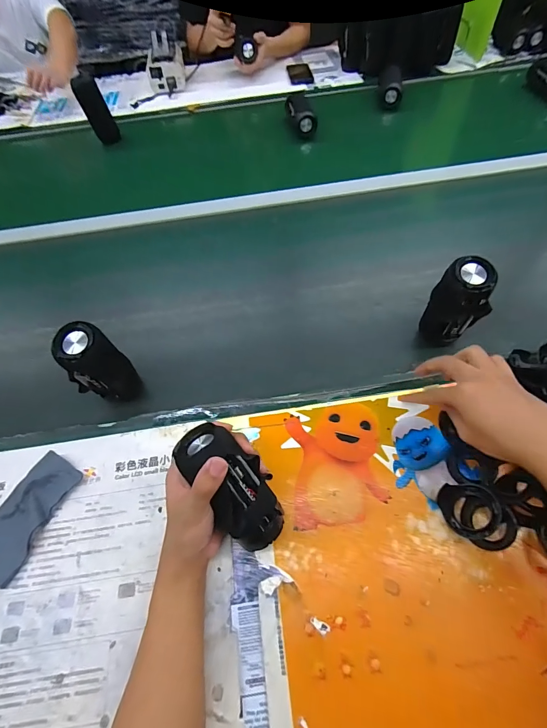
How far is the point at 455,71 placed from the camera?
116.4cm

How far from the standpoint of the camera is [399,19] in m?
1.07

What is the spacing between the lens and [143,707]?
12.51 inches

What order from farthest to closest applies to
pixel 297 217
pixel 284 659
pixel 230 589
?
pixel 297 217, pixel 230 589, pixel 284 659

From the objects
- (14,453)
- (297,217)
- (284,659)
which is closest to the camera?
(284,659)

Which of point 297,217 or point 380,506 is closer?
point 380,506

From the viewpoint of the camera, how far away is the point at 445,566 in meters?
0.41

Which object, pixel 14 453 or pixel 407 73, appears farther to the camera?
pixel 407 73

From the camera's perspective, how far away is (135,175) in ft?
3.91

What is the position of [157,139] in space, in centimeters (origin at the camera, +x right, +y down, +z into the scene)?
(-39.5, -76.8, 119.3)

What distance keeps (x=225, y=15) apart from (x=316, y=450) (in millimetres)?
1393

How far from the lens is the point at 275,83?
1230mm

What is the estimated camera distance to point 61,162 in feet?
3.72

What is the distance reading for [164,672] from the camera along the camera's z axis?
0.33 m

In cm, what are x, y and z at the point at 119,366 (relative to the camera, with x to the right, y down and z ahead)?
(-22.4, 0.3, 50.8)

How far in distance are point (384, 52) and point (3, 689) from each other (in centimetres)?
168.5

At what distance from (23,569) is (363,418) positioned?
1.574 feet

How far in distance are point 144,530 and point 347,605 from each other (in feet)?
0.85

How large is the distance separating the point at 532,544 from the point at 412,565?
0.480 feet

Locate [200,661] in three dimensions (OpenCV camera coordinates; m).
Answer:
(-0.074, 0.300, 0.352)

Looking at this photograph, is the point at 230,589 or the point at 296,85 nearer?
the point at 230,589

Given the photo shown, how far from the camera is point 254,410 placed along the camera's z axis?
1.725 ft

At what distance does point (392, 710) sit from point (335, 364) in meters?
0.41
